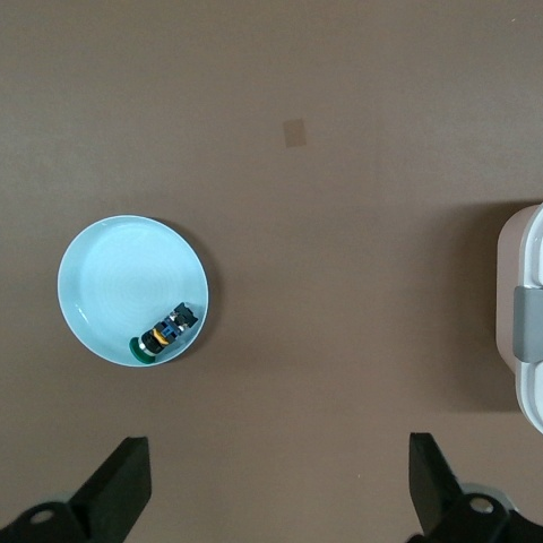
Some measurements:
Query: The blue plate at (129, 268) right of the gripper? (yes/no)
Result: No.
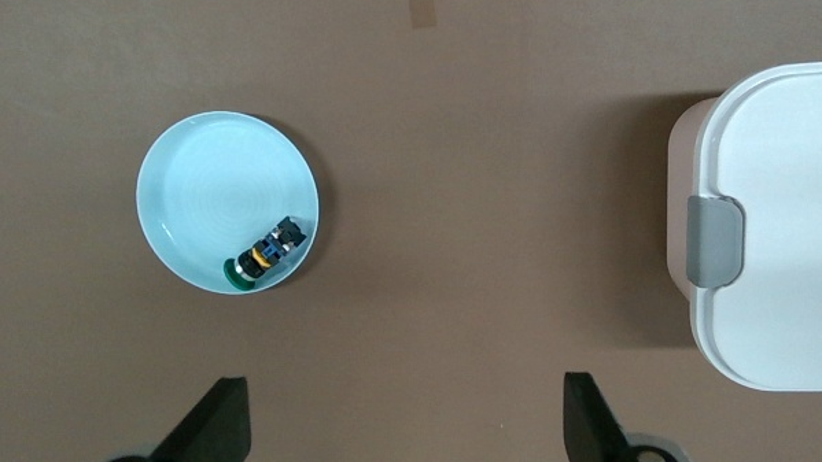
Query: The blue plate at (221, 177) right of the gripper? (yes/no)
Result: No.
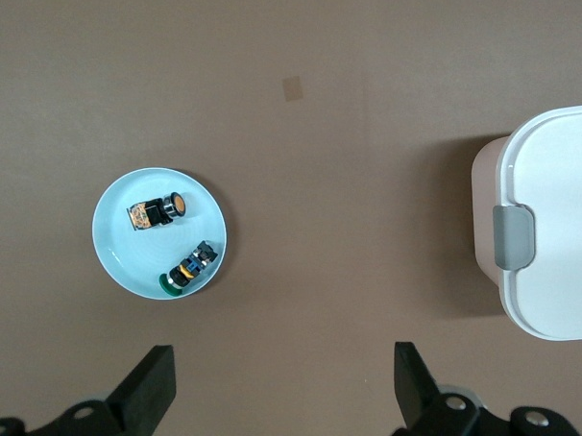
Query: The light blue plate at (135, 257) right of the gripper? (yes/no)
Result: No.
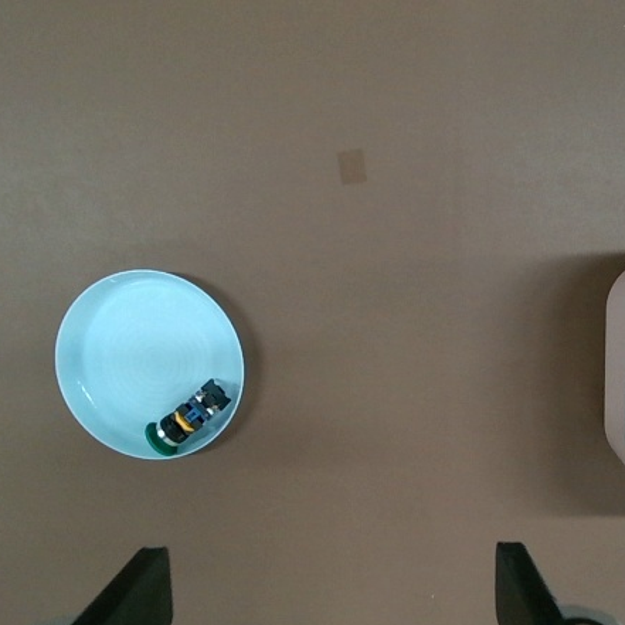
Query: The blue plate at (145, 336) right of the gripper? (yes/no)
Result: No.
